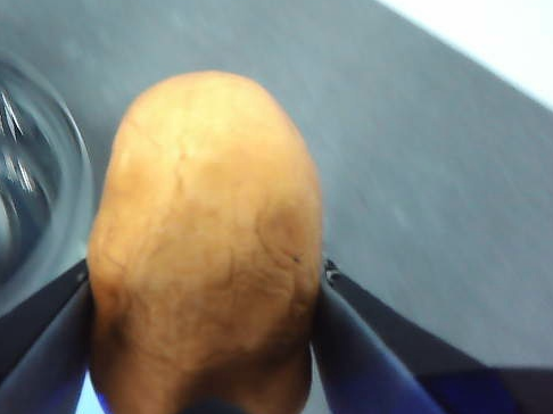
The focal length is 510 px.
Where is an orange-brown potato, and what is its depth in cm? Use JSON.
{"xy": [206, 242], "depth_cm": 9.2}
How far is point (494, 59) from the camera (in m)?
0.646
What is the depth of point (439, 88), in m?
0.616
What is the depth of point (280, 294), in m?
0.095
